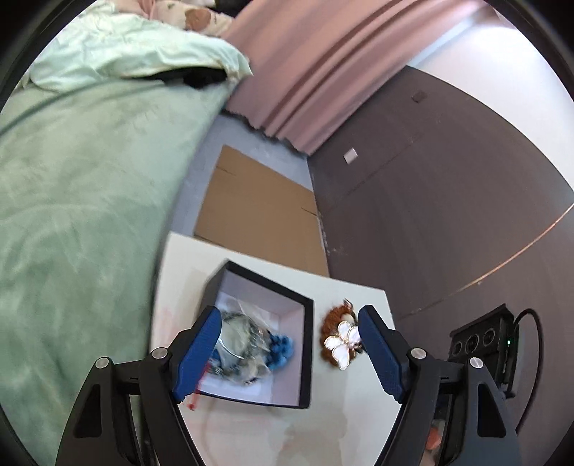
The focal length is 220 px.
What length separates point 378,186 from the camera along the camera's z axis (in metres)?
1.020

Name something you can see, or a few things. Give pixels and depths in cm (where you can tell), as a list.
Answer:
- brown bead bracelet [332,315]
- black jewelry box [303,344]: 20.3 cm
- green cover [79,201]
- dark wall [448,201]: 68.5 cm
- white table [352,423]: 23.3 cm
- grey bead bracelet [248,333]

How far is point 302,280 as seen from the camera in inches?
12.69

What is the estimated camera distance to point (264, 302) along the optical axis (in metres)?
0.236

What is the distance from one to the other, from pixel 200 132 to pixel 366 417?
58.8 centimetres

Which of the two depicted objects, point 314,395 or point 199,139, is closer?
point 314,395

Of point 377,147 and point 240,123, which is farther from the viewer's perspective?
point 240,123

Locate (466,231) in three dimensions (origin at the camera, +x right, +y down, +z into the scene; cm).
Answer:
(63.6, -6.6, 60.3)

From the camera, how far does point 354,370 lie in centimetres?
29.2

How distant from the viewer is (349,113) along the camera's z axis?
1.326 m

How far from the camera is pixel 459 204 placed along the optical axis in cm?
64.2

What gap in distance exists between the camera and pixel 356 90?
114.7 centimetres

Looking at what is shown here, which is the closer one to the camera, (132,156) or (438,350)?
(132,156)

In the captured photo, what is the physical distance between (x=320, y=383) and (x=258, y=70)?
5.034 ft

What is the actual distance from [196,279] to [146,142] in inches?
9.19

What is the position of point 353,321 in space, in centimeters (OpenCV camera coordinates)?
(9.6, 10.7, 30.7)

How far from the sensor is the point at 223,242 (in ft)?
2.675

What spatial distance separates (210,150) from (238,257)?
3.274ft
